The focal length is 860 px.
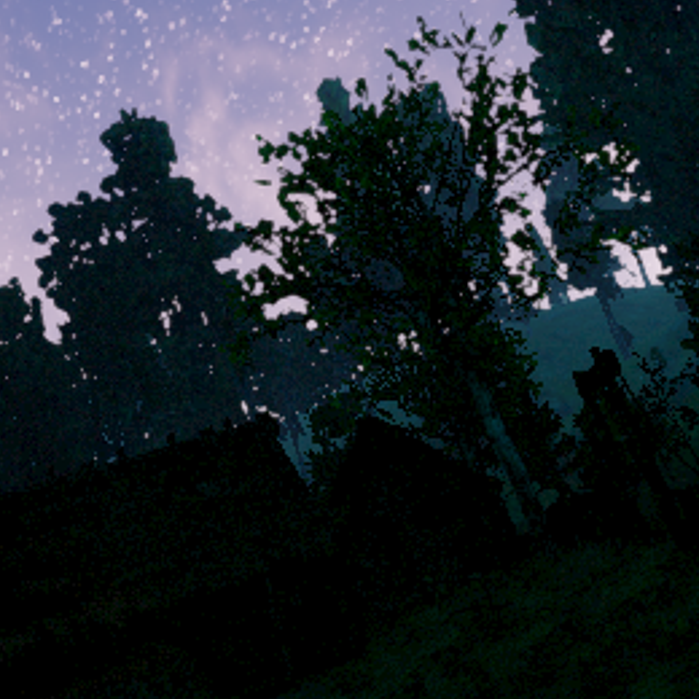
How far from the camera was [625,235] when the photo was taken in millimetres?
29417

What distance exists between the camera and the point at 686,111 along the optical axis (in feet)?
251

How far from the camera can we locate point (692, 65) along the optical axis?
76.8 meters

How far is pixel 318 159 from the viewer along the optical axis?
2635 cm

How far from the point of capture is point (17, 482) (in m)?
81.4
